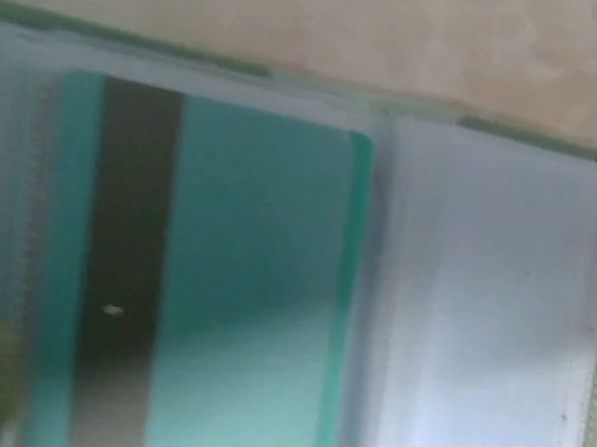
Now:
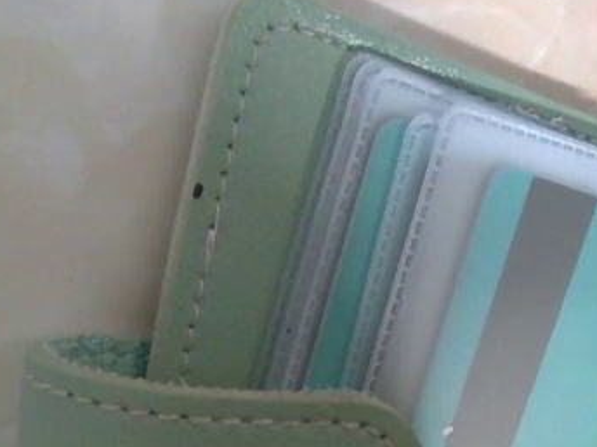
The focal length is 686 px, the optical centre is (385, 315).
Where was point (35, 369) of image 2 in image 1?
out of view
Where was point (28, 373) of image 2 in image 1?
out of view
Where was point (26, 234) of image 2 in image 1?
out of view
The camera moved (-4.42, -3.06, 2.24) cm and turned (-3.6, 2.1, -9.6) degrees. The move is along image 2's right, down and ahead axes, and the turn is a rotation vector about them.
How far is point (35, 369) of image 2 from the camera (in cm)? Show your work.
Same point in image 1: out of view, so can't triangulate
Depth ≈ 6.6 cm
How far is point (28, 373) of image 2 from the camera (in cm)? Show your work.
Same point in image 1: out of view, so can't triangulate
Depth ≈ 6.6 cm
